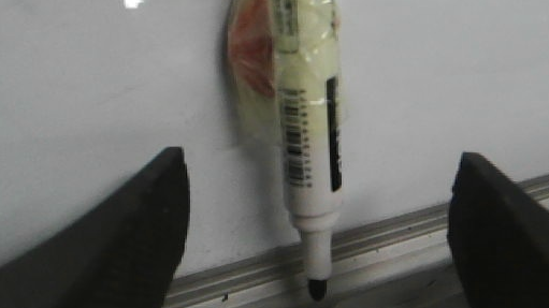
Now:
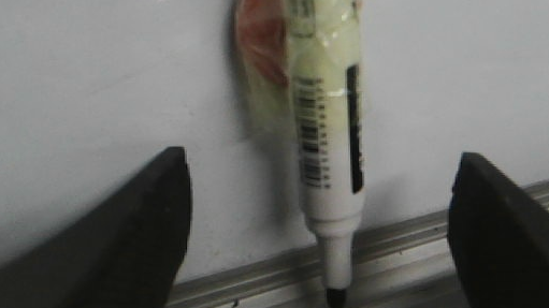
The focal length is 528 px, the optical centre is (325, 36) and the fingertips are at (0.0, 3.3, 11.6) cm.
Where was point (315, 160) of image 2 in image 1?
[298, 162]
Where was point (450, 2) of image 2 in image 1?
[423, 18]
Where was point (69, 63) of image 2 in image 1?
[77, 77]
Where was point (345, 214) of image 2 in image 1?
[325, 210]
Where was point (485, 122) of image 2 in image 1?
[456, 129]
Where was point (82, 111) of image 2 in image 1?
[87, 119]
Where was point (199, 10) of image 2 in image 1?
[194, 29]
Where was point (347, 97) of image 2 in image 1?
[327, 105]
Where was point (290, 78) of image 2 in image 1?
[276, 90]
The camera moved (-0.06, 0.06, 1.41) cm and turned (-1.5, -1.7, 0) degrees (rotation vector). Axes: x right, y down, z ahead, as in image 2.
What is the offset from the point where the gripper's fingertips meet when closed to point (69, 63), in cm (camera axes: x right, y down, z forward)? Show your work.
Same point in image 1: (77, 77)
Lens distortion: small
Without the rotation = (77, 77) rotated by (1.5, 1.7, 0) degrees = (96, 63)
Shift in x = 96 - 69 = 27 px
Pixels from centre = 96 - 325 = -229 px
Depth = (focal length * move right - pixels from centre * move ahead) / shift = (528 * (-0.06) - (-229) * 1.41) / 27 = (-31.68 - (-322.89)) / 27 = 291.21 / 27 = 10.8 cm
Right of the camera = (x - centre x) * depth / focal length = (69 - 325) * 10.8 / 528 = -5.2 cm
Down from the camera = (y - centre y) * depth / focal length = (63 - 36) * 10.8 / 528 = 0.6 cm
From the fingertips = (right, down, depth) - fingertips = (-5.2, 0.6, 10.8) - (0.0, 3.3, 11.6) = (-5.2, -2.7, -0.8) cm
Between the fingers? no
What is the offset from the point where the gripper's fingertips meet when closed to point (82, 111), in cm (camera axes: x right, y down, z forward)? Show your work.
Same point in image 1: (87, 119)
Lens distortion: small
Without the rotation = (87, 119) rotated by (1.5, 1.7, 0) degrees = (106, 104)
Shift in x = 106 - 82 = 24 px
Pixels from centre = 106 - 325 = -219 px
Depth = (focal length * move right - pixels from centre * move ahead) / shift = (528 * (-0.06) - (-219) * 1.41) / 24 = (-31.68 - (-308.79)) / 24 = 277.11 / 24 = 11.5 cm
Right of the camera = (x - centre x) * depth / focal length = (82 - 325) * 11.5 / 528 = -5.3 cm
Down from the camera = (y - centre y) * depth / focal length = (111 - 36) * 11.5 / 528 = 1.6 cm
From the fingertips = (right, down, depth) - fingertips = (-5.3, 1.6, 11.5) - (0.0, 3.3, 11.6) = (-5.3, -1.7, -0.1) cm
Between the fingers? no
